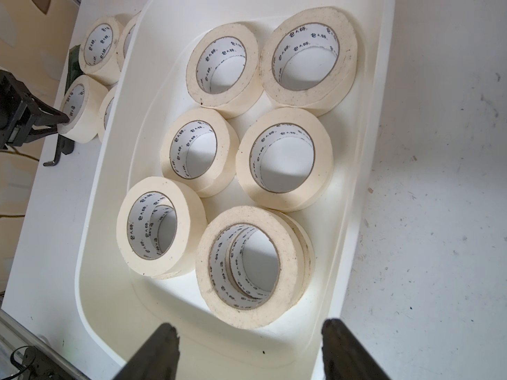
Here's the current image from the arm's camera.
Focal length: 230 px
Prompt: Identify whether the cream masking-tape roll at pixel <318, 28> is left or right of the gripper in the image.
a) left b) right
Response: b)

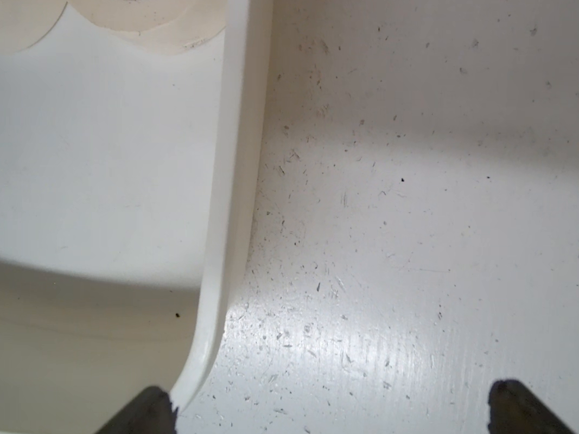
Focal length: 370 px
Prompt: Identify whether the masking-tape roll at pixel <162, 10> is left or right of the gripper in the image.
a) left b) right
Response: a)

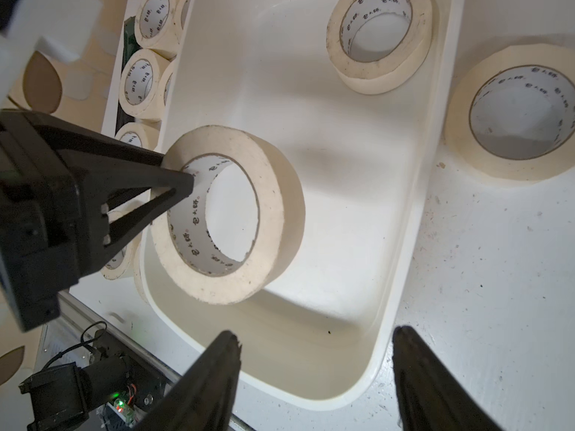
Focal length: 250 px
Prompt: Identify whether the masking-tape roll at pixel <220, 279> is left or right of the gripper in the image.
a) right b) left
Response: b)

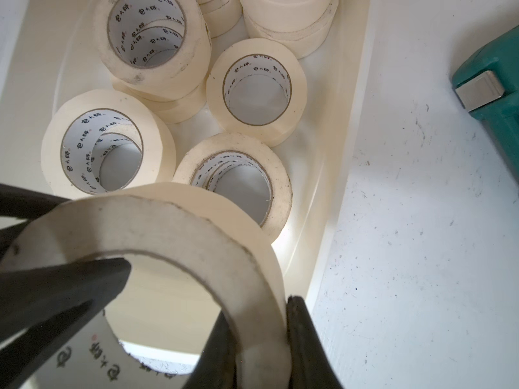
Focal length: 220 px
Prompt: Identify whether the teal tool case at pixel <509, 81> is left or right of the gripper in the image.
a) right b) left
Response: a)

